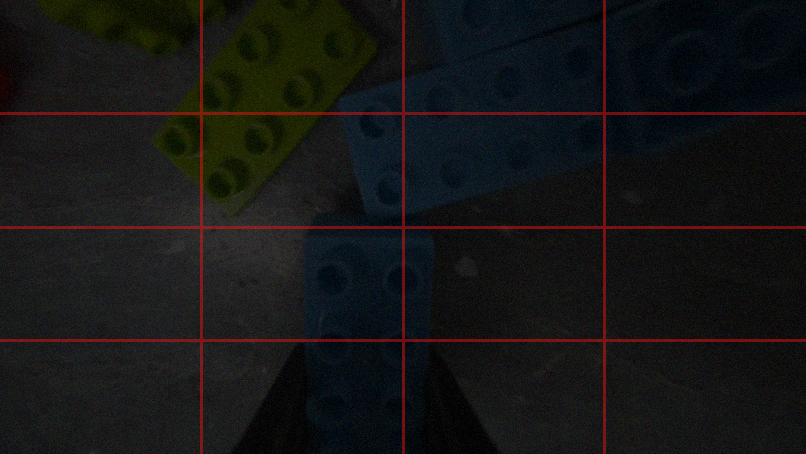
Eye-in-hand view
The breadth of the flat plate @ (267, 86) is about 3.1 centimeters.
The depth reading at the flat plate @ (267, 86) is 8.6 centimeters.
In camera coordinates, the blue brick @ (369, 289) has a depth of 7.5 centimeters.
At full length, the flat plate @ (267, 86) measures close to 6.2 centimeters.
